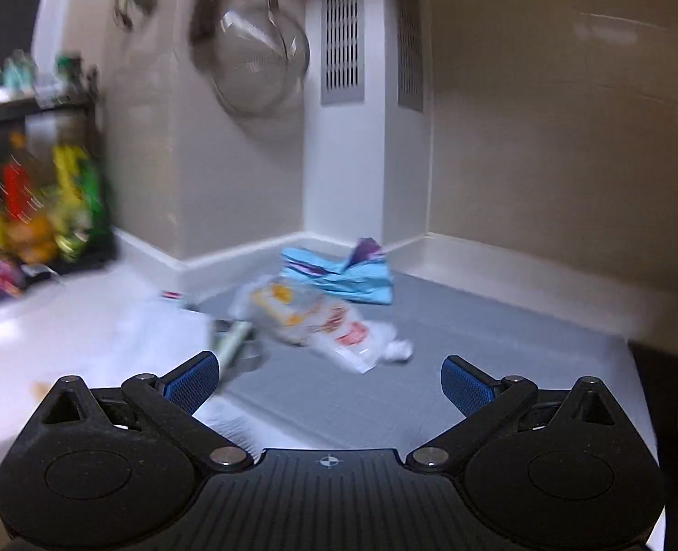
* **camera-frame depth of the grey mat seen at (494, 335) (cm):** 36.5
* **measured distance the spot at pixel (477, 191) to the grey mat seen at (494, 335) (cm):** 24.9
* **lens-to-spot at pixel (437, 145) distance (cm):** 51.4
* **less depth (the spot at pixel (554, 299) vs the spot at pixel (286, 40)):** spot at pixel (286, 40)
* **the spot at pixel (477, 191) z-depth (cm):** 50.3
